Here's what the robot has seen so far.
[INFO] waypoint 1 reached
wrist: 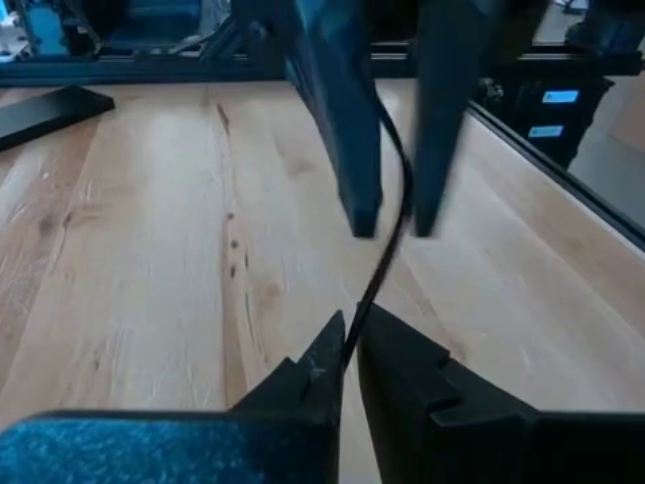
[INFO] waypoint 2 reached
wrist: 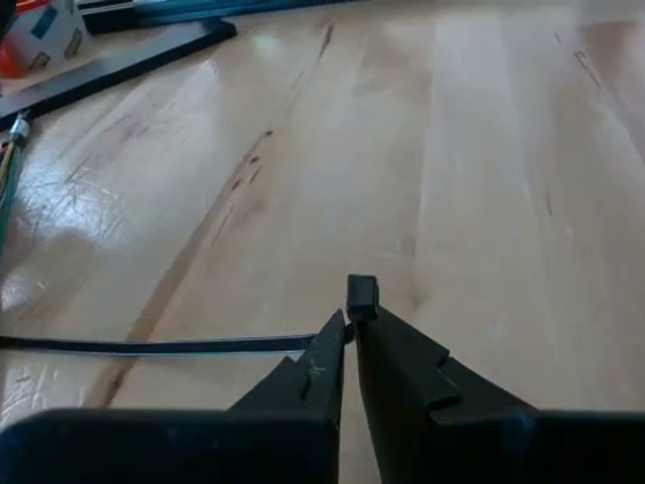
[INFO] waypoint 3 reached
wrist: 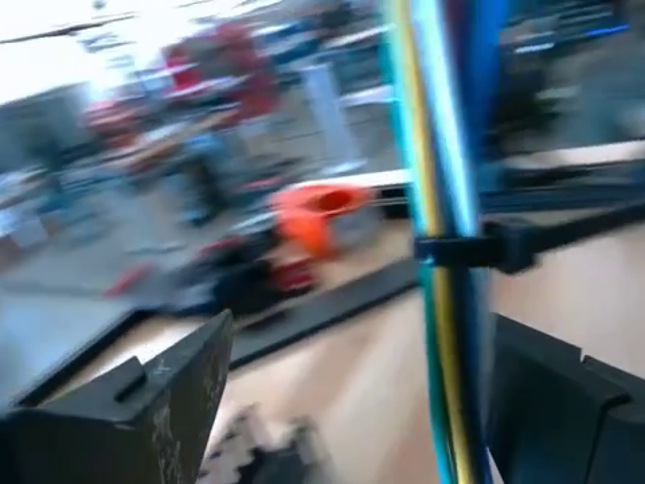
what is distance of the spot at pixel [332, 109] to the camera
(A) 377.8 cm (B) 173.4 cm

(A)

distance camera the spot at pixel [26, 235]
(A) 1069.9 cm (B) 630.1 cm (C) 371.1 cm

(C)

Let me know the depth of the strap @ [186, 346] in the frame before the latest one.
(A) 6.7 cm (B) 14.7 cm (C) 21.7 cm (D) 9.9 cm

(B)

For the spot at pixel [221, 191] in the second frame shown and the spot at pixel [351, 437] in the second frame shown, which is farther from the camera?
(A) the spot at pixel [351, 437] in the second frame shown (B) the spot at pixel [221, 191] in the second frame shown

(B)

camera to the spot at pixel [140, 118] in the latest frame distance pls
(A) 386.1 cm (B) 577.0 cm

(A)

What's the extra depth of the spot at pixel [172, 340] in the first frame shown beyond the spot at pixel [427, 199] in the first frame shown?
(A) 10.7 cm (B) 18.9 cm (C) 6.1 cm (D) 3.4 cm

(A)

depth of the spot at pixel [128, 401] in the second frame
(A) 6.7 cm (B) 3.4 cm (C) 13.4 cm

(C)

